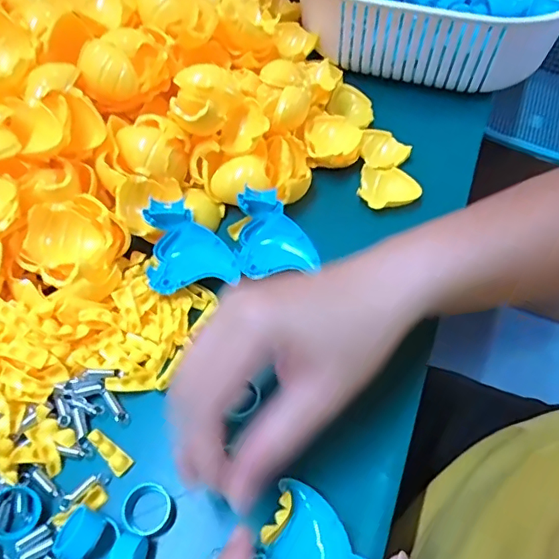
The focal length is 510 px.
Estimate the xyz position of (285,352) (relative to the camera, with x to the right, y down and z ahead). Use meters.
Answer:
(0.003, 0.031, 0.217)

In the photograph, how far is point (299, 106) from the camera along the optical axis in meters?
0.384

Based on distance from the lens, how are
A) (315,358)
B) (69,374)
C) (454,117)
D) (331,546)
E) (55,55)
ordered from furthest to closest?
1. (454,117)
2. (55,55)
3. (69,374)
4. (331,546)
5. (315,358)

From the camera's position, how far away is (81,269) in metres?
0.311

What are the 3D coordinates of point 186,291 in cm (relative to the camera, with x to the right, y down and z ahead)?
(-6.2, 0.8, 34.1)

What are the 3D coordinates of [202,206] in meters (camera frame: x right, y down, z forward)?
(-0.057, -0.054, 0.375)

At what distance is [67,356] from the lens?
0.311 metres

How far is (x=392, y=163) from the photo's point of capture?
0.396 meters

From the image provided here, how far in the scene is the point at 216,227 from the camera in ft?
1.243

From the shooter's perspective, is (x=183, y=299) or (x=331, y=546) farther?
(x=183, y=299)

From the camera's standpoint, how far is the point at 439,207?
383 millimetres

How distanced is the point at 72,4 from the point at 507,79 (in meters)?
0.351

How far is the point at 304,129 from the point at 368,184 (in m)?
0.068

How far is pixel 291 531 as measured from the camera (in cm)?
26.9

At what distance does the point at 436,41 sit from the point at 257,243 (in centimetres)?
21.8

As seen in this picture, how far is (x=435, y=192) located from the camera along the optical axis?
392 mm

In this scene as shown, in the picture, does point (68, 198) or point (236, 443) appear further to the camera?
point (68, 198)

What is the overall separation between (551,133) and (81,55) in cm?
85.8

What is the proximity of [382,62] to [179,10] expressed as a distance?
0.172 meters

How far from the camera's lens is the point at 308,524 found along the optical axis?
27.3 centimetres

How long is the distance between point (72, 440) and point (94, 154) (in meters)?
0.184

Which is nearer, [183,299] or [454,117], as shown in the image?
[183,299]

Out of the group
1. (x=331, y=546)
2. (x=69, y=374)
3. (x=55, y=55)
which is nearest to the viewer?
(x=331, y=546)
